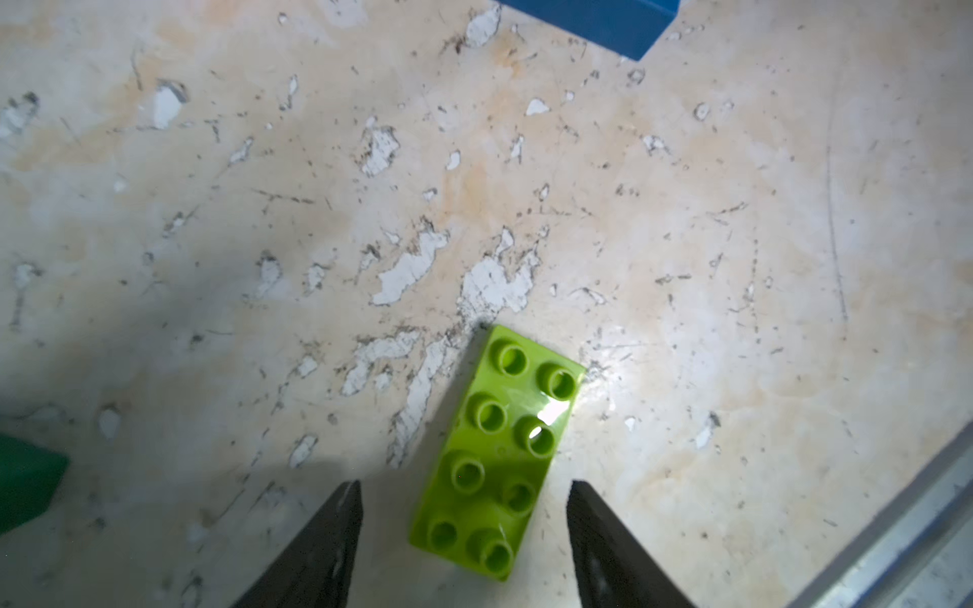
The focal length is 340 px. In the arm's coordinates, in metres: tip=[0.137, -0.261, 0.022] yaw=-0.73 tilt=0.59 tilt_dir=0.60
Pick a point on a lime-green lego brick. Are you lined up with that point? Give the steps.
Lime-green lego brick: at (478, 503)
Where the gripper would land: (470, 496)
Offset right in the image ~ 0.003 m
Offset up in the image ~ -0.002 m
Image right, in the arm's axes = (cos(yaw), sin(yaw)) = (cos(-0.73), sin(-0.73)) = (0.745, -0.667)
Image up, in the arm's axes = (-sin(yaw), cos(yaw)) = (0.667, 0.745)
Move = offset right * image right + offset up * image up = 0.003 * (0.745, -0.667) + (-0.002) * (0.667, 0.745) = (0.001, -0.003) m
Target = tip + move = (0.137, -0.261) + (0.001, -0.003) = (0.138, -0.264) m
Length of the move = sqrt(0.001**2 + (-0.003)**2) = 0.003 m
Lined up (within 0.02 m)? 0.003 < 0.02, so yes
